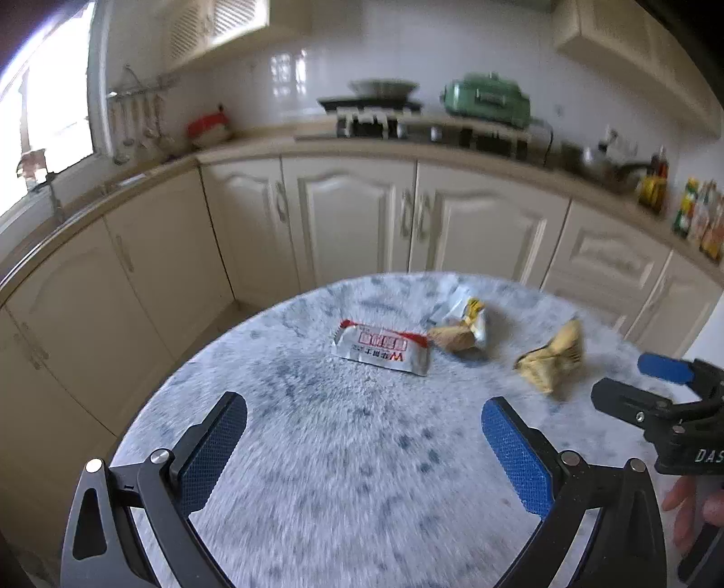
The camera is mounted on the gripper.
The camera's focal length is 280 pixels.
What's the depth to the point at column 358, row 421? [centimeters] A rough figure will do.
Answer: 20
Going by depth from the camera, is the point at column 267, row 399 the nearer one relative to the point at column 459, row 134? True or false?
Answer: True.
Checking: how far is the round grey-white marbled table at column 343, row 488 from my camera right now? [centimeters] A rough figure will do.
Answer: 16
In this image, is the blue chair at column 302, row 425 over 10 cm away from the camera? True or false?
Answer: No blue chair visible.
